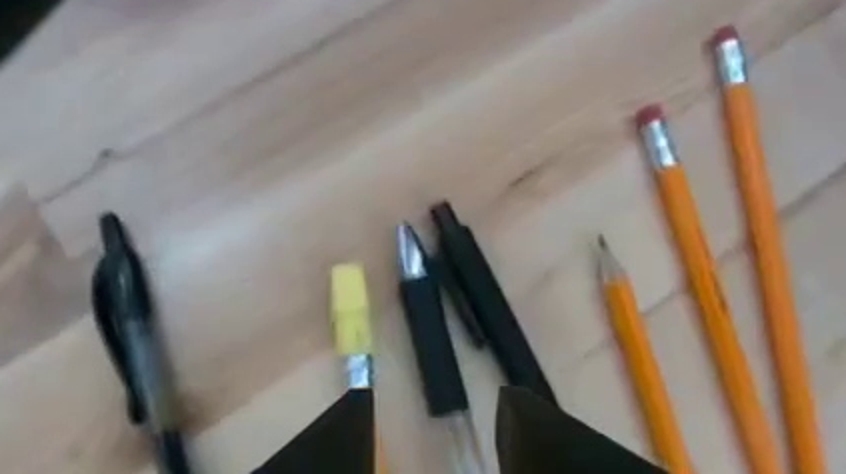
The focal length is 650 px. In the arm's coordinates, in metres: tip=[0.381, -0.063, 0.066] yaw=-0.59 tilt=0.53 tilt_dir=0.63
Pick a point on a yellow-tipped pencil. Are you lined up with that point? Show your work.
Yellow-tipped pencil: pixel (353, 315)
Where the gripper would land: (372, 410)
Gap right in the image ≈ -0.007 m
Gap up in the image ≈ 0.025 m
Image right, in the arm's axes = (cos(yaw), sin(yaw)) = (cos(-0.59), sin(-0.59)) = (0.831, -0.556)
Image up, in the arm's axes = (-sin(yaw), cos(yaw)) = (0.556, 0.831)
Move = gap right × image right + gap up × image up = -0.007 × (0.831, -0.556) + 0.025 × (0.556, 0.831) = (0.008, 0.025) m
New position = tip + move = (0.381, -0.063) + (0.008, 0.025) = (0.389, -0.038) m
Length of the move = √(0.008² + 0.025²) = 0.026 m
Lined up (within 0.02 m)? 0.026 ≥ 0.02, so no
